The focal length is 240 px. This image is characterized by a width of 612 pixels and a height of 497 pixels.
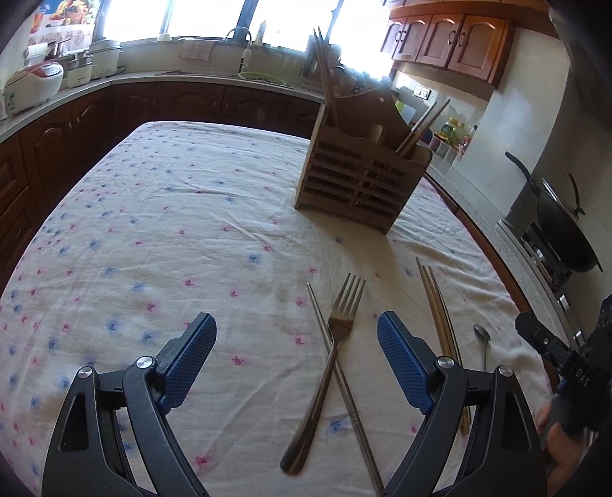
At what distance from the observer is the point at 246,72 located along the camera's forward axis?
3.706ft

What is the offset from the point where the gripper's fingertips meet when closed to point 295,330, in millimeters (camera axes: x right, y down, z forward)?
(1, 29, 50)

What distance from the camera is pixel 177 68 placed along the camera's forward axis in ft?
3.78

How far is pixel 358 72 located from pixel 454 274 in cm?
165.3

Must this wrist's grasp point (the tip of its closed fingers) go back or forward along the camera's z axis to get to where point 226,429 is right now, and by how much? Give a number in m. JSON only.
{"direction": "back", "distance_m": 0.019}

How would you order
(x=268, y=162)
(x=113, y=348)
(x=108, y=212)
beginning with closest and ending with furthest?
1. (x=113, y=348)
2. (x=108, y=212)
3. (x=268, y=162)

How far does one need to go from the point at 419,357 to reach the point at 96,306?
21.3 cm

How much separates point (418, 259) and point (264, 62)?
5.527 ft

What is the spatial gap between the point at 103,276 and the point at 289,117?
125.3 centimetres

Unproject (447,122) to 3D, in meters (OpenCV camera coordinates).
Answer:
(0.884, -0.741, 1.006)

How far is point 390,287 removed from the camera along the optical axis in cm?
24.8

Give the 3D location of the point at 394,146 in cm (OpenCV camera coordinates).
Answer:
(14.0, -14.6, 28.8)

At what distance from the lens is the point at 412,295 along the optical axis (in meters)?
0.25

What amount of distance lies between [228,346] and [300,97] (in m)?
1.28

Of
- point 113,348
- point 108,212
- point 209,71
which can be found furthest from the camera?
point 209,71

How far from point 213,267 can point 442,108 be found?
371 millimetres

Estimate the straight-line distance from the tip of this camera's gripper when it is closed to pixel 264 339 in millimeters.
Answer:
53

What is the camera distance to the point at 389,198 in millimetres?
288

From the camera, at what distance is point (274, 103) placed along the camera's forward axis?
1080mm

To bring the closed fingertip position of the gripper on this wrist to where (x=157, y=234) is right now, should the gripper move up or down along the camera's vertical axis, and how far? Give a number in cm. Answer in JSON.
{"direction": "up", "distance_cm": 5.1}

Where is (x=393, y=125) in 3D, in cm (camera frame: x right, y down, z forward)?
(13.7, -17.3, 27.3)

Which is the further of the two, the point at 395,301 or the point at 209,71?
the point at 209,71

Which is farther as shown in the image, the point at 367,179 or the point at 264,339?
the point at 367,179

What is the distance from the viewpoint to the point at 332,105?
227 millimetres

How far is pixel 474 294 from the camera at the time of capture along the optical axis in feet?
0.94

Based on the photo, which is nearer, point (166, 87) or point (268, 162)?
point (268, 162)

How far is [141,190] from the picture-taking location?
24.6 centimetres
